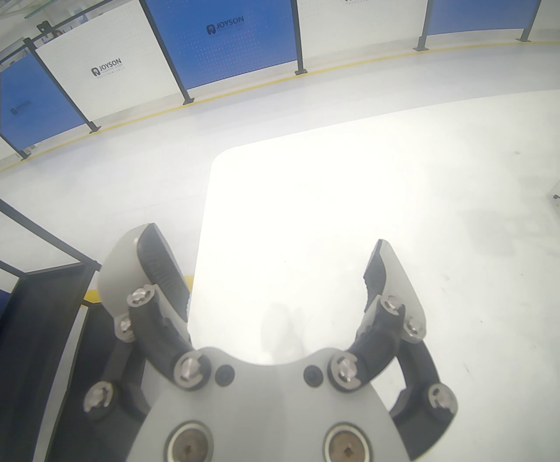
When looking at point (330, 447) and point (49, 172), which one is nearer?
point (330, 447)

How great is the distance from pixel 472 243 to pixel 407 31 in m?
3.267

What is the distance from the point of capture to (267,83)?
2547mm

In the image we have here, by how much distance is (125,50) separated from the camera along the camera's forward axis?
7.147 feet

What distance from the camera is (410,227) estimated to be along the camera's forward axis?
0.271 m

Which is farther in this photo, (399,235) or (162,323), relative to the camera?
(399,235)

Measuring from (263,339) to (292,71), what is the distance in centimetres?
310.9

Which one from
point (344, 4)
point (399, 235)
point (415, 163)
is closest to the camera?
point (399, 235)

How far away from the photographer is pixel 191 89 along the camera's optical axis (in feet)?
8.652

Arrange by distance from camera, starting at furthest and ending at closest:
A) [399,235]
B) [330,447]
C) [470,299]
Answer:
1. [399,235]
2. [470,299]
3. [330,447]

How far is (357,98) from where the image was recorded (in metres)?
1.911

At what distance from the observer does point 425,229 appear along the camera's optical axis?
264 millimetres

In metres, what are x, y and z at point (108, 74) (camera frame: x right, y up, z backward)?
(-1.977, 1.883, -2.349)

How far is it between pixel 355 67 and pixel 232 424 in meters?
3.123

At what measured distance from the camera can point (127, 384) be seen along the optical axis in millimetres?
68

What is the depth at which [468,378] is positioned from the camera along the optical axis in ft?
0.554

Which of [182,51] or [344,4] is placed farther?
[182,51]

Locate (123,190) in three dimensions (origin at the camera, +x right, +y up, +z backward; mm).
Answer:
(-1361, 365, -1870)

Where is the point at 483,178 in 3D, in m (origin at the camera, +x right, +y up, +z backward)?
(0.313, 0.076, -0.289)

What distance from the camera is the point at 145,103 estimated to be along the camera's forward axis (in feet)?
8.936

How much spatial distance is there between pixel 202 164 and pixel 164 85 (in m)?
1.613

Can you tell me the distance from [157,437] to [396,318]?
8.2cm

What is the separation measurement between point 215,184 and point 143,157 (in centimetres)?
222.3
